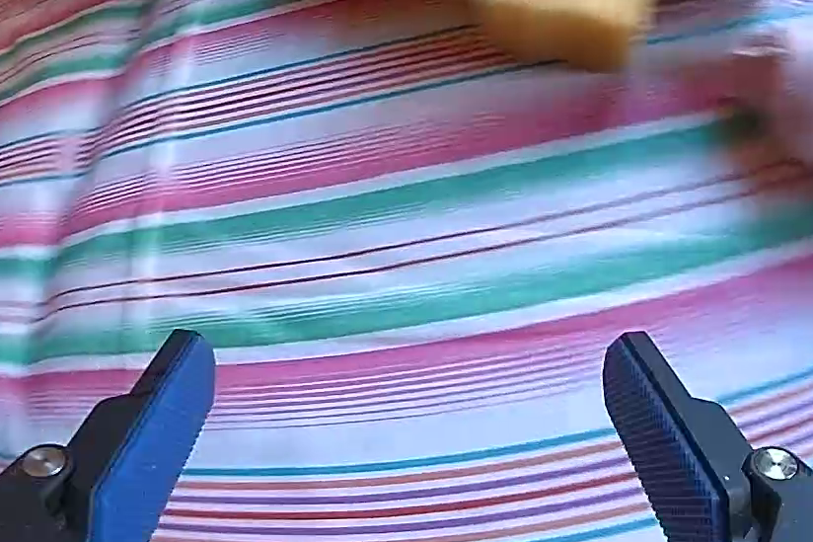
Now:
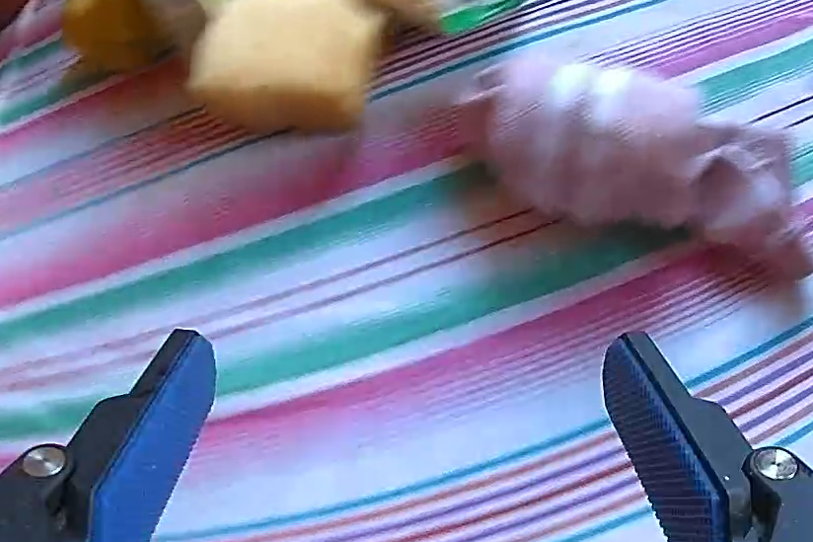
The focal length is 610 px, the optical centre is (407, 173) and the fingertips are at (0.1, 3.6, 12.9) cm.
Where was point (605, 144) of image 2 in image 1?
out of view
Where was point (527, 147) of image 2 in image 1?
[805, 102]
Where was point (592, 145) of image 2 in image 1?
out of view
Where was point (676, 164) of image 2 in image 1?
out of view
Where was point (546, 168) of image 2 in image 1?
out of view
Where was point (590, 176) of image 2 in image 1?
out of view
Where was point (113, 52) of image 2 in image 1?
out of view
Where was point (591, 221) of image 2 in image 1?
out of view
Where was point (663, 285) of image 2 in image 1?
out of view
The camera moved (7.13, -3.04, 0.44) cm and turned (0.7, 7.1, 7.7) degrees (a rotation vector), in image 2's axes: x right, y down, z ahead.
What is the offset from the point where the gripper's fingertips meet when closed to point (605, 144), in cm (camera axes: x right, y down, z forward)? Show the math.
Match in image 1: out of view, so can't triangulate
Depth ≈ 17.0 cm
Right of the camera ≈ 5.7 cm
Down from the camera ≈ -0.8 cm
From the fingertips = (right, down, depth) − fingertips = (5.7, -0.8, 17.0) − (0.1, 3.6, 12.9) = (5.6, -4.4, 4.1) cm
Would closing now pinch that exact spot? no
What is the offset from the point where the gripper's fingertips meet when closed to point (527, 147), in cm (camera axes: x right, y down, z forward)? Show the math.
Match in image 1: (805, 102)
Lens distortion: too large to triangulate
Depth ≈ 18.1 cm
Right of the camera = (x − centre x) × depth / focal length = (527 − 407) × 18.1 / 610 = 3.6 cm
Down from the camera = (y − centre y) × depth / focal length = (147 − 173) × 18.1 / 610 = -0.8 cm
From the fingertips = (right, down, depth) − fingertips = (3.6, -0.8, 18.1) − (0.1, 3.6, 12.9) = (3.5, -4.4, 5.2) cm
Would closing now pinch that exact spot? no
